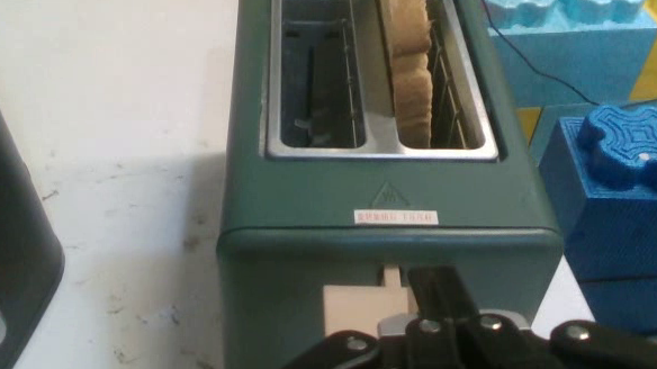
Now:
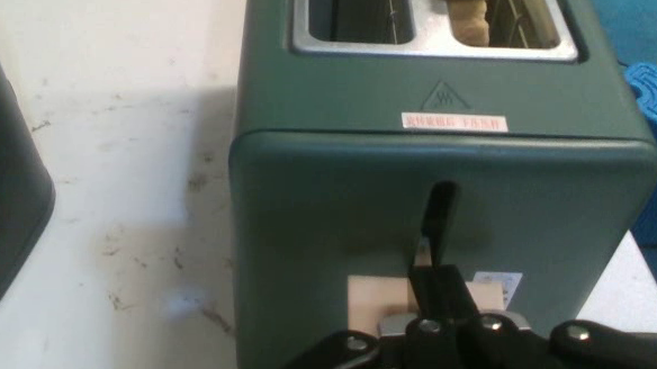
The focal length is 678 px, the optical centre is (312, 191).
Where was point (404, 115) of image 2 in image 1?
[356, 212]
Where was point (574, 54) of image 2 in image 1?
[495, 153]
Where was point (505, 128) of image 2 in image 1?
[436, 221]
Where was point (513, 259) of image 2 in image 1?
hidden
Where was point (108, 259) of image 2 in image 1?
[113, 317]
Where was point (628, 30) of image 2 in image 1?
[597, 70]
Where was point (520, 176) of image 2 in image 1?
[450, 258]
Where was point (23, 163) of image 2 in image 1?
[38, 236]
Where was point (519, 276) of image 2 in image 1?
hidden
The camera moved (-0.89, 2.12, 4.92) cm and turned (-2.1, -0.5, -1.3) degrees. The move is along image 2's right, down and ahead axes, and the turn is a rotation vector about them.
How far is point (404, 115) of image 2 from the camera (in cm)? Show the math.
Match in image 1: (356, 212)
Lens distortion: small
Corrected for the turn = (356, 212) rotated by (2.1, 0.5, 1.3) degrees = (362, 188)
Shift in y = 188 - 115 = 73 px
Pixels from centre = 188 - 191 = -3 px
Depth = (focal length * move down - pixels from centre * move ahead) / shift = (678 * 2.12 - (-3) * 4.92) / 73 = (1437.36 - (-14.76)) / 73 = 1452.12 / 73 = 19.9 cm
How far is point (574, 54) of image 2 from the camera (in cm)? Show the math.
Match in image 1: (495, 153)
Lens distortion: small
Corrected for the turn = (495, 153) rotated by (2.1, 0.5, 1.3) degrees = (503, 132)
Shift in y = 132 - 54 = 78 px
Pixels from centre = 132 - 191 = -59 px
Depth = (focal length * move down - pixels from centre * move ahead) / shift = (678 * 2.12 - (-59) * 4.92) / 78 = (1437.36 - (-290.28)) / 78 = 1727.64 / 78 = 22.1 cm
